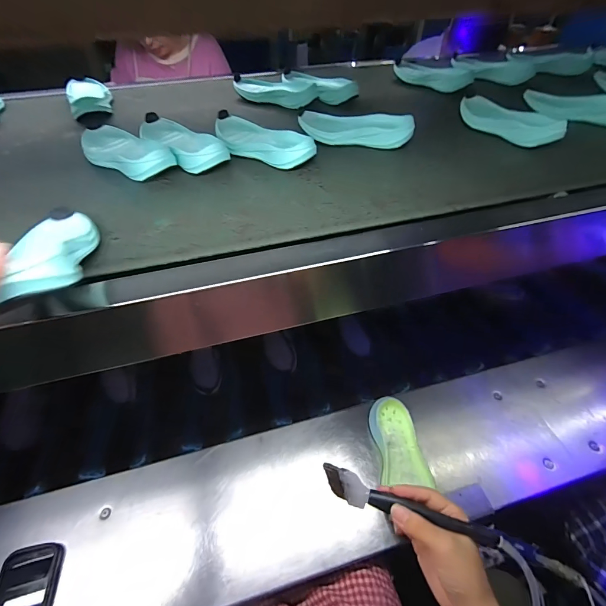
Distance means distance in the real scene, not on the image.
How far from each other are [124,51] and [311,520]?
1.521m

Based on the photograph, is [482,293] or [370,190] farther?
[482,293]

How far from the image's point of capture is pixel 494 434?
2.178 ft

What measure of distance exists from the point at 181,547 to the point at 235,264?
493 mm

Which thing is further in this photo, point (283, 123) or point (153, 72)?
point (153, 72)

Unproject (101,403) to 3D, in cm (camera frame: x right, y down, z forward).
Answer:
(-44.3, 22.2, 74.1)

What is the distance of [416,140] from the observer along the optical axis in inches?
23.04

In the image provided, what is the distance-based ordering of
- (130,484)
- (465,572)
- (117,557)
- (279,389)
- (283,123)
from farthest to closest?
1. (279,389)
2. (283,123)
3. (130,484)
4. (117,557)
5. (465,572)

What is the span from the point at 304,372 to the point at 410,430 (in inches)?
10.61

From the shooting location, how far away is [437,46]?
1.248 meters

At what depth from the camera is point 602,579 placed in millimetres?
637

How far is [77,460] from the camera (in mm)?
710

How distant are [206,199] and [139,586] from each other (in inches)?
23.29

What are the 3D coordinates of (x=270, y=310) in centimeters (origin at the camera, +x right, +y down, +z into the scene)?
(-7.8, 1.8, 81.5)

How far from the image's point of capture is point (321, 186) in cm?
48.8

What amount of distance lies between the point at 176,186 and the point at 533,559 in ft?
2.241

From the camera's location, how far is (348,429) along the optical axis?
66.2cm

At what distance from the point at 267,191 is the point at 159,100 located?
0.461m

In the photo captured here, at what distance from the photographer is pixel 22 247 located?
14.46 inches

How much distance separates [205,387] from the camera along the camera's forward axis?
30.02 inches

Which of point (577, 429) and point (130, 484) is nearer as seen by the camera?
point (130, 484)

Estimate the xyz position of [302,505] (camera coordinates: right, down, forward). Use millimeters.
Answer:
(-1, 349, 580)

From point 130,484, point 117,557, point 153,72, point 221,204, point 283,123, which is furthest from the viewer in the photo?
point 153,72
